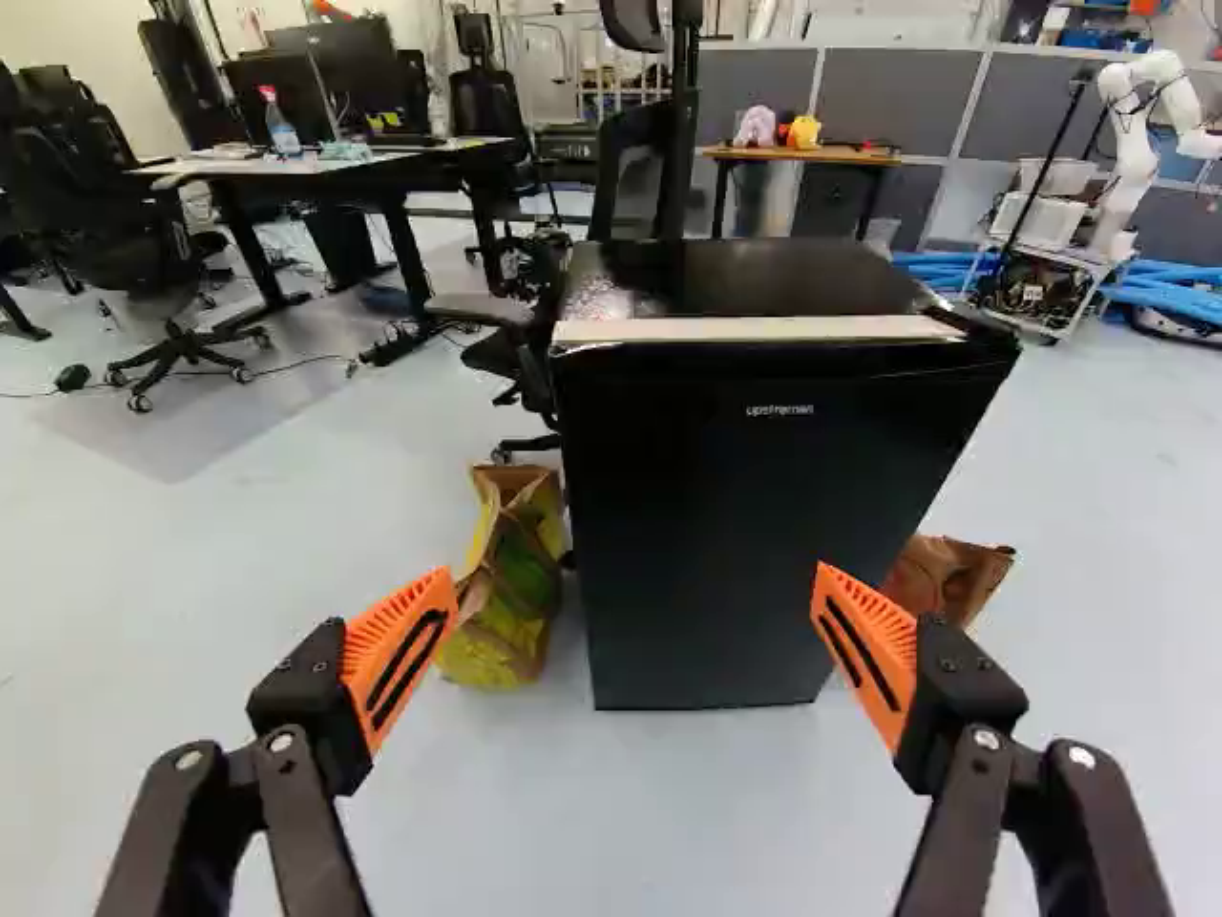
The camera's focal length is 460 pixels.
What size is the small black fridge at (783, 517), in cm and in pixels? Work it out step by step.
Physical span ≈ 84.2 cm
Edges: (783, 239), (783, 702)
Span in the image = 702 − 239 = 463 px
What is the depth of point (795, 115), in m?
2.702
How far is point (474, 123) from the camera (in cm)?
214.3
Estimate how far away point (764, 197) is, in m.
3.079
